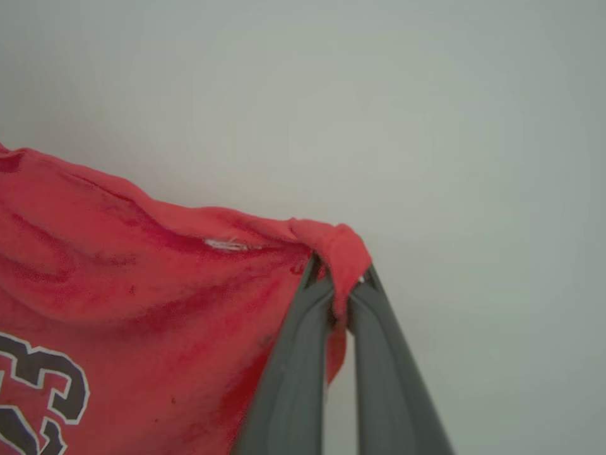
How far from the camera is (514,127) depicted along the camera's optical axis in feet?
0.81

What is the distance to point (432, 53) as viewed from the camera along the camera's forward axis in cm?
24.6

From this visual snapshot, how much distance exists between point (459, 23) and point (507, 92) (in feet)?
0.23

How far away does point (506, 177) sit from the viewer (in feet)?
0.84

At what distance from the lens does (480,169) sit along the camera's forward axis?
26.0 cm

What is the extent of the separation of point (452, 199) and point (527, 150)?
0.247ft

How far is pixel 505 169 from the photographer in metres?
0.26

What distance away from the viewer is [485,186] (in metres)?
0.26

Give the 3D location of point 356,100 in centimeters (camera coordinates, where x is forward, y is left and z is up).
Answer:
(26.8, -4.8, 11.2)

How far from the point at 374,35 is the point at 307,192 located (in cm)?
14.7

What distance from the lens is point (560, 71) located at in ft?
0.75

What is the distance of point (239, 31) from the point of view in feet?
0.89

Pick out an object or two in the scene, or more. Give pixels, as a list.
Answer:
- garment [92, 278]

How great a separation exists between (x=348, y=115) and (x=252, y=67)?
0.314 ft

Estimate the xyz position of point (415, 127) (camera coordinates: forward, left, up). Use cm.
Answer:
(26.4, -9.9, 8.9)
